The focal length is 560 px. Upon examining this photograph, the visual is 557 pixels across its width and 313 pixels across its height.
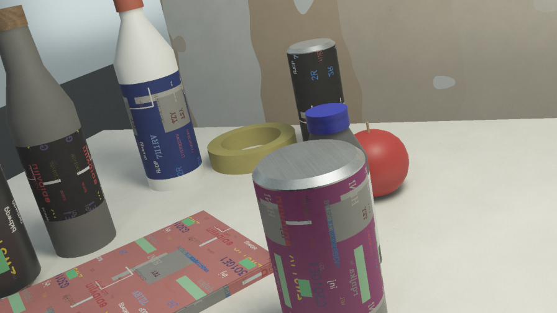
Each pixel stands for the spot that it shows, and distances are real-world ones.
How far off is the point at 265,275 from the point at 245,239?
0.051 meters

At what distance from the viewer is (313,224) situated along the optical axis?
299 millimetres

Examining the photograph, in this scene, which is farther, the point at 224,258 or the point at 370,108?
the point at 370,108

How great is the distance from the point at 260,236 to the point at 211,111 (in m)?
0.689

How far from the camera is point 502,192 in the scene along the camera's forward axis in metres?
0.491

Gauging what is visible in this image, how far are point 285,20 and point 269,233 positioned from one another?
739 millimetres

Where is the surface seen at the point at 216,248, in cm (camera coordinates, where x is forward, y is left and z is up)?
(47.4, 5.3, -7.8)

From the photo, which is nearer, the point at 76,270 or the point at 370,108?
the point at 76,270

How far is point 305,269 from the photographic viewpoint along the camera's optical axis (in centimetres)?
31.1

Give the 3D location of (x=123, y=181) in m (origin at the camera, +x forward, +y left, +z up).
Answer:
(0.699, 0.195, -0.032)

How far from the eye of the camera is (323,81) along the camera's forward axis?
0.583 m

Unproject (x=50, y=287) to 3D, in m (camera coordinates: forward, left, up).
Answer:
(0.465, 0.190, -0.110)

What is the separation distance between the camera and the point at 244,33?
1047 millimetres

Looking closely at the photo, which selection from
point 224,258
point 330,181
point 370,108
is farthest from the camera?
point 370,108

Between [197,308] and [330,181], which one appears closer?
[330,181]

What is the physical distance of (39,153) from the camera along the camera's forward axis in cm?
49.2

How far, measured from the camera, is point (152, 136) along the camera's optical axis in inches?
24.32

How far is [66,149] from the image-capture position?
50.1 cm

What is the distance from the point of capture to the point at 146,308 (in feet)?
1.345

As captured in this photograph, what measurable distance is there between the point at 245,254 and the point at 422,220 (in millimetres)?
152

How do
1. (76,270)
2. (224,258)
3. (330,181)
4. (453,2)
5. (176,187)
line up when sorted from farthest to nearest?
(453,2) > (176,187) > (76,270) > (224,258) > (330,181)

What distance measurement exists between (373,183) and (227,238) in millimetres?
139

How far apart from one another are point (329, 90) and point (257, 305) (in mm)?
266
